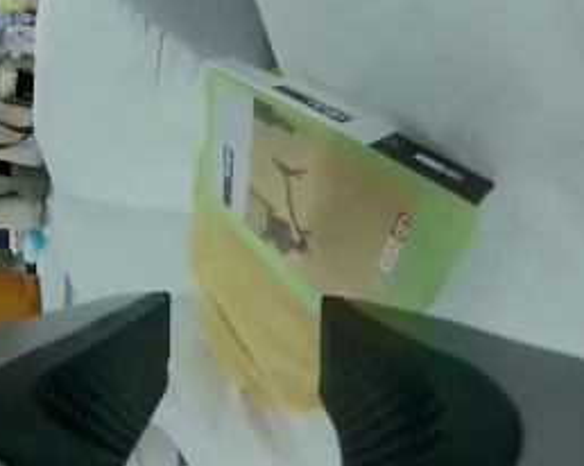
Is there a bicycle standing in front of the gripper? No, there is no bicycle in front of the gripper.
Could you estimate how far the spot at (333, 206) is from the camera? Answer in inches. 9.2 in
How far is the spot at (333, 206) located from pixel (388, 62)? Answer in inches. 4.0 in
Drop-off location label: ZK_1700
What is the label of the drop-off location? ZK_1700
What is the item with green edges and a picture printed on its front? It is a box, apparently product packaging.
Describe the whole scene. A green-edged box with a printed picture rests on a yellow, fabric-like item over a pale, soft-looking surface. Two dark gripper fingers reach in from the bottom of the view. Assorted clutter is visible along the left edge.
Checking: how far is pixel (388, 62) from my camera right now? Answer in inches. 7.4 in
